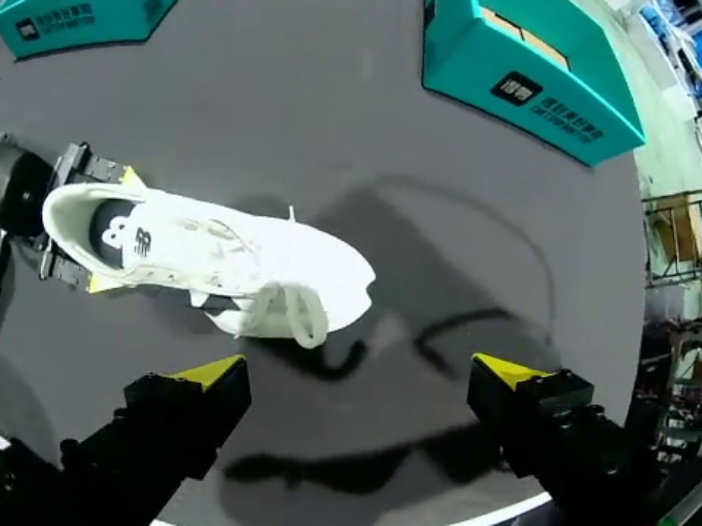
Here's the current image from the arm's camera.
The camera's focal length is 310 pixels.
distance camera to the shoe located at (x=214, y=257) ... 20.0 centimetres.
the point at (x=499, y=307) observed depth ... 35.3 centimetres.
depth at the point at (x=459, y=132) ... 36.3 centimetres.
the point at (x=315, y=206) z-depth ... 31.2 centimetres.
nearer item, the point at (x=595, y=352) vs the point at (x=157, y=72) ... The point at (x=157, y=72).
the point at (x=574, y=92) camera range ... 27.3 centimetres.
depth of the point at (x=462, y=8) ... 24.6 centimetres.
